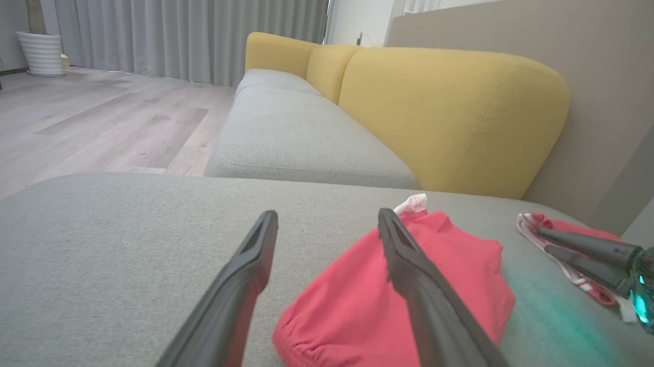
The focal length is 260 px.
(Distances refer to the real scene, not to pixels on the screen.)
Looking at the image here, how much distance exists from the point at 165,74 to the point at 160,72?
57 millimetres

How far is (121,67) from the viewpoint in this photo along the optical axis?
305.8cm

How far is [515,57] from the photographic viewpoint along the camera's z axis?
0.628m

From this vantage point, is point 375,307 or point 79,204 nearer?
point 375,307

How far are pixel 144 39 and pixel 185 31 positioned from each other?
491 millimetres

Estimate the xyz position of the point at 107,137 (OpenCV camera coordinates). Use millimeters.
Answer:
(-1188, -253, 1350)

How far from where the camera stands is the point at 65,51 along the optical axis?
2.833m

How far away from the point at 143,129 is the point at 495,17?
1.864 m

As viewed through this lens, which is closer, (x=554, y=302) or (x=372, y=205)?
(x=554, y=302)

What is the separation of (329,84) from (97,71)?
2.955 metres

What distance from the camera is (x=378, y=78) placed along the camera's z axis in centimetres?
111.3

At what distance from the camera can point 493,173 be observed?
68.3cm

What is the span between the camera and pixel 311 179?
0.616 m

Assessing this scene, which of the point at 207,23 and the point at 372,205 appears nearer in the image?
the point at 372,205

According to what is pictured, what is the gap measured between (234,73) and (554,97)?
3521 millimetres

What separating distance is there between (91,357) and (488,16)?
1.356m

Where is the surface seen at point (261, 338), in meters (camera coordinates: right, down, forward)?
(-0.051, 0.121, 0.191)

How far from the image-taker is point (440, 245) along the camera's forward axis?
11.62 inches

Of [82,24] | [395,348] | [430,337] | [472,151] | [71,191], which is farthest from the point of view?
[82,24]

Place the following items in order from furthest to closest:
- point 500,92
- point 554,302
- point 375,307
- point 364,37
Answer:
1. point 364,37
2. point 500,92
3. point 554,302
4. point 375,307

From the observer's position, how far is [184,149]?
1393 mm

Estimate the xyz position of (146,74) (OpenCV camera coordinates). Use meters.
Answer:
(-2.243, -1.367, 3.154)

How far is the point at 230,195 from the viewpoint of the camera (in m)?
0.373
